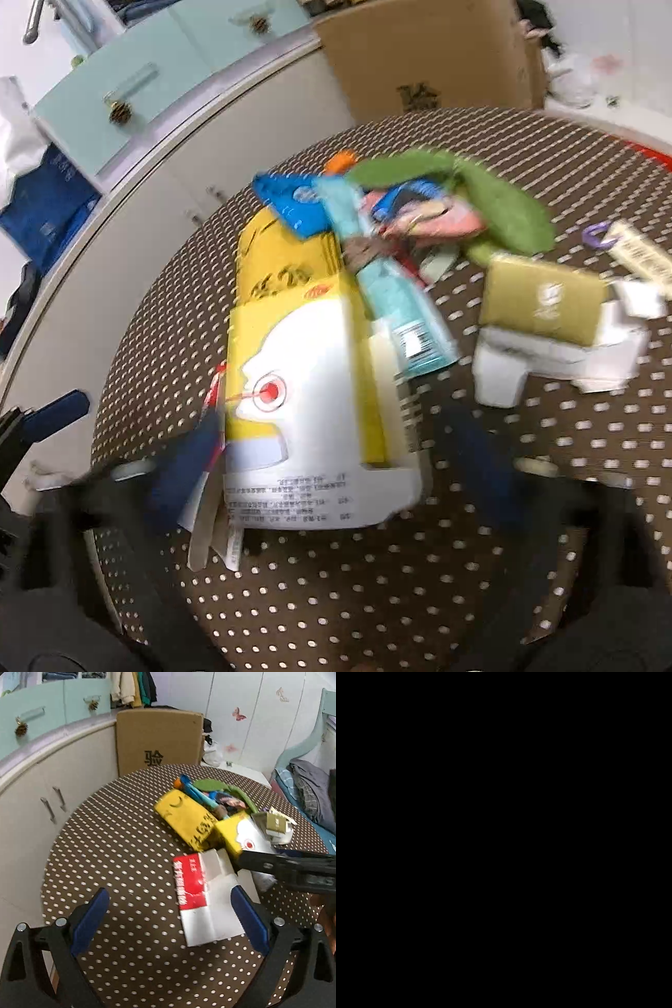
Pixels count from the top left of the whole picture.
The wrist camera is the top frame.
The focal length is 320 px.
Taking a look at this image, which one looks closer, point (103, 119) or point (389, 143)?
point (389, 143)

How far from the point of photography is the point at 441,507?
11.5cm

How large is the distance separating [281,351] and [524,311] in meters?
0.094

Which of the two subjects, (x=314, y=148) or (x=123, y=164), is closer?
(x=314, y=148)

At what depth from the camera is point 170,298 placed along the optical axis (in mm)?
279

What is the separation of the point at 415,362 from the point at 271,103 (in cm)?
73.1

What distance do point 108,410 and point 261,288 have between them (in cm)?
22.5

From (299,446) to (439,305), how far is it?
104 millimetres

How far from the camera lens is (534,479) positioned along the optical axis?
2.55 inches

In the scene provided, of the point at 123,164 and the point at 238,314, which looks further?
the point at 123,164

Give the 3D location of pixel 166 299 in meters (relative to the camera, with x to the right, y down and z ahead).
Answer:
(-0.166, -0.034, 0.280)

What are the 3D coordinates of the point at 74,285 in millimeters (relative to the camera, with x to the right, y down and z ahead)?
(-496, -88, 447)

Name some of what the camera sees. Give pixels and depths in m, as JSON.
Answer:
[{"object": "teal tube", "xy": [391, 295], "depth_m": 0.156}, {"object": "blue wrapper", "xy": [293, 202], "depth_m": 0.184}]

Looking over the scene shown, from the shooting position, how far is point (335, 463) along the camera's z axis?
3.78 inches

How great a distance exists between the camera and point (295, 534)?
13.2 centimetres

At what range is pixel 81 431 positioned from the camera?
0.514 meters

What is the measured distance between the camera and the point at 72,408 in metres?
0.153

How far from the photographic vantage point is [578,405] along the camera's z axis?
0.353 feet
